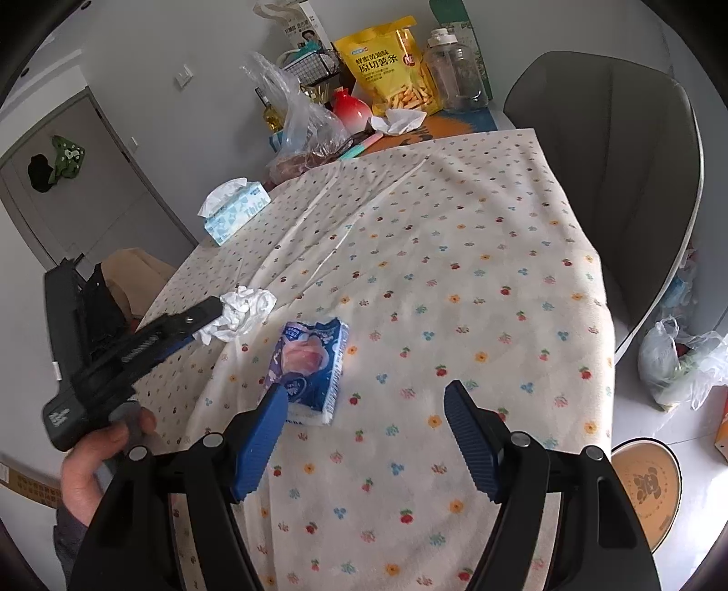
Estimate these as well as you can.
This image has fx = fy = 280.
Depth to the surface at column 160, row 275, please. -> 61 cm
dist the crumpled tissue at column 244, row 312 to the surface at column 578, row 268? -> 28 cm
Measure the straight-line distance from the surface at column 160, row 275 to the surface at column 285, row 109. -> 53 cm
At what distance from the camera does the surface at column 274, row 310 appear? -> 27 cm
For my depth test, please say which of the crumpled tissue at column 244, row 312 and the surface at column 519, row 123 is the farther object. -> The surface at column 519, row 123
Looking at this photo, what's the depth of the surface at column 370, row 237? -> 28 cm
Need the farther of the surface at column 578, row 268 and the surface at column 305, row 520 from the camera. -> The surface at column 578, row 268
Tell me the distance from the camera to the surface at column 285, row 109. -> 52 cm
